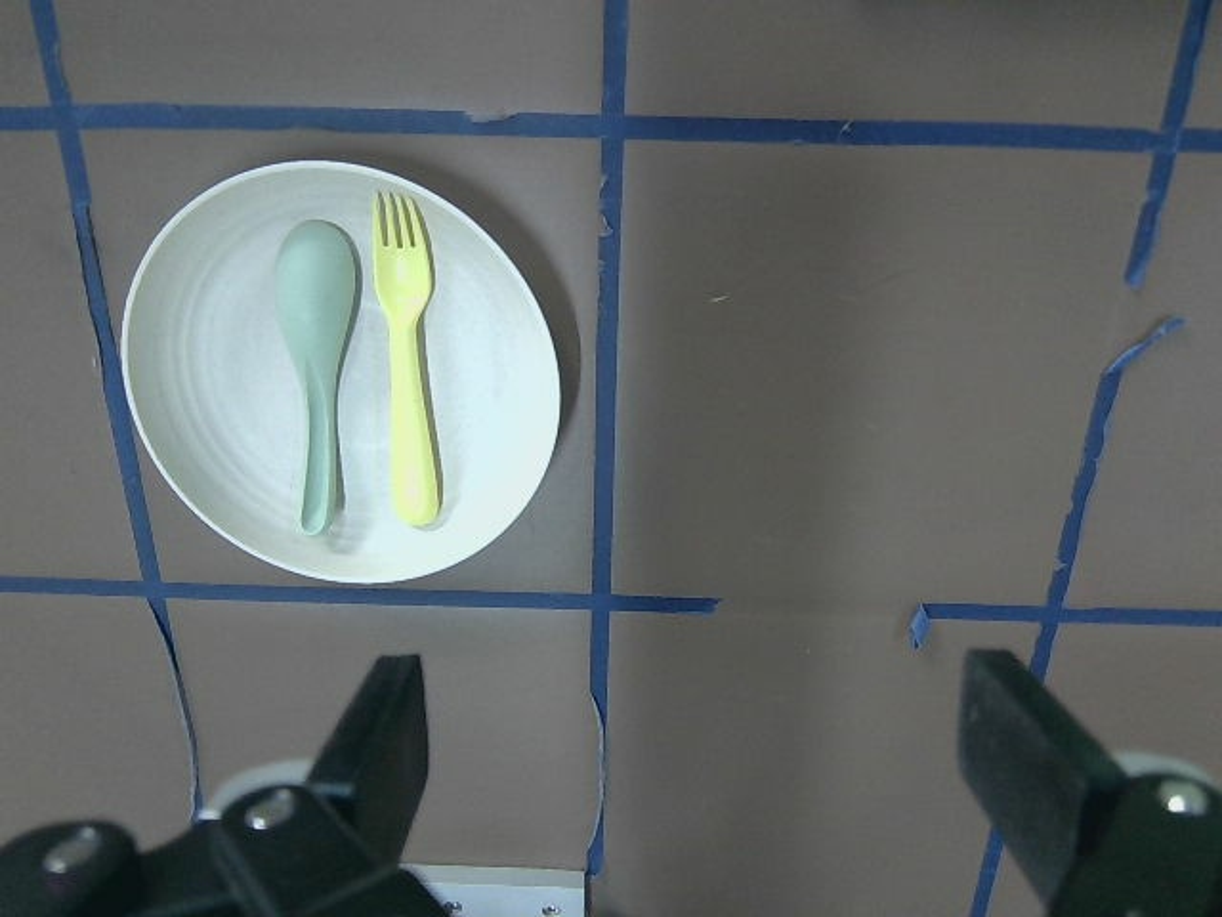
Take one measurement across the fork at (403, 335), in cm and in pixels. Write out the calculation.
Real size ≈ 15.5 cm
Opposite edges: (400, 195), (409, 521)
Size in pixels = √((409 - 400)² + (521 - 195)²) = 326 px
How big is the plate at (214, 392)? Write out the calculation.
Real size ≈ 19.7 cm
Opposite edges: (179, 212), (499, 532)
Size in pixels = √((499 - 179)² + (532 - 212)²) = 453 px
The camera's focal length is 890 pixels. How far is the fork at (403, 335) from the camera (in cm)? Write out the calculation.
Depth = focal length · real size / size in pixels = 890 · 15.5 / 326 = 42.3 cm
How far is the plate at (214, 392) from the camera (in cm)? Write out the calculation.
Depth = focal length · real size / size in pixels = 890 · 19.7 / 453 = 38.7 cm
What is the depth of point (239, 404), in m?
0.432
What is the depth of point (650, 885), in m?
0.546
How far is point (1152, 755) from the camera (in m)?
0.503
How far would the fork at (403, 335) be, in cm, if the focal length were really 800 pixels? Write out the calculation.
Depth = focal length · real size / size in pixels = 800 · 15.5 / 326 = 38.0 cm
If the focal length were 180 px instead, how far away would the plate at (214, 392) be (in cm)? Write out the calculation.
Depth = focal length · real size / size in pixels = 180 · 19.7 / 453 = 7.8 cm
